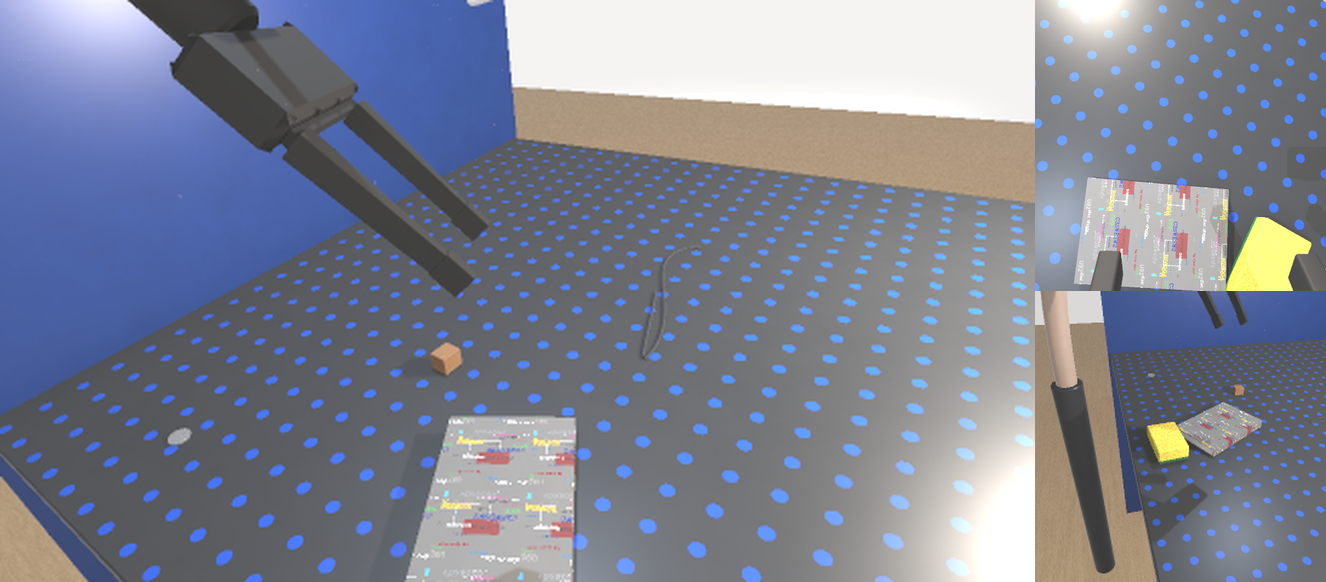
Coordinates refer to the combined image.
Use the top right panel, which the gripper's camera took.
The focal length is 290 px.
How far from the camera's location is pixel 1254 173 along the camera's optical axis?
1.325 ft

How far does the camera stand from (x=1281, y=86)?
1.435 feet

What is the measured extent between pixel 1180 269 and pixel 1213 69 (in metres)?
0.275

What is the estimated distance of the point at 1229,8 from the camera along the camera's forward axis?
45.1 cm

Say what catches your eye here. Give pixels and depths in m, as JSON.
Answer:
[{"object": "book", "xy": [1156, 234], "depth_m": 0.351}, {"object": "sponge", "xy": [1266, 258], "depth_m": 0.350}]

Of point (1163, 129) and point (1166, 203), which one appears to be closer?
point (1166, 203)

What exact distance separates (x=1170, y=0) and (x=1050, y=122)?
254 mm

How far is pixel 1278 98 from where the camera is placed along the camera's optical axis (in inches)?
17.03

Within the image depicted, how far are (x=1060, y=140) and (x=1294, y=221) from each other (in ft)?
1.085

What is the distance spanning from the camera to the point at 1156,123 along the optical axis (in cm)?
39.7

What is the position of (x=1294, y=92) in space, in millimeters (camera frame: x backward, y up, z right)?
(-438, 78, 167)

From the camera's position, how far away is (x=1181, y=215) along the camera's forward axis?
0.360 meters

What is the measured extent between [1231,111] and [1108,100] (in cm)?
17.4

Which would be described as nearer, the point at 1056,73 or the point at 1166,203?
the point at 1166,203

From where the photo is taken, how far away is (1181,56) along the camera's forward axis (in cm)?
42.3

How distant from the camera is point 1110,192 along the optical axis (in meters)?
0.352

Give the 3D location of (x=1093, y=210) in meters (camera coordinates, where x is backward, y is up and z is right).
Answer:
(-0.345, -0.079, -0.105)
